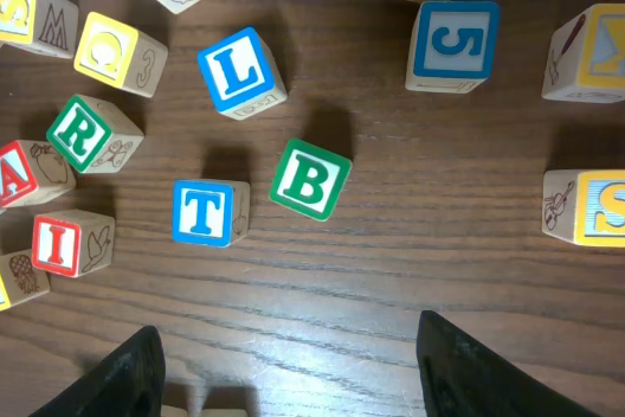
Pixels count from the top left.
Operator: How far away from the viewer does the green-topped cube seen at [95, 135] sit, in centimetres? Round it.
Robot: About 19cm from the camera.
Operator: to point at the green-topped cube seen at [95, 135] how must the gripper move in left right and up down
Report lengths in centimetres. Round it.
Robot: 9cm to the left and 3cm up, then it's aligned.
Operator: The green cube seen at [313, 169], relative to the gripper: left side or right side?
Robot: Right.
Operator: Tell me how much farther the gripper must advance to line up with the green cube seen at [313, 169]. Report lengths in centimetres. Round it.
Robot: 9cm in the pointing direction.
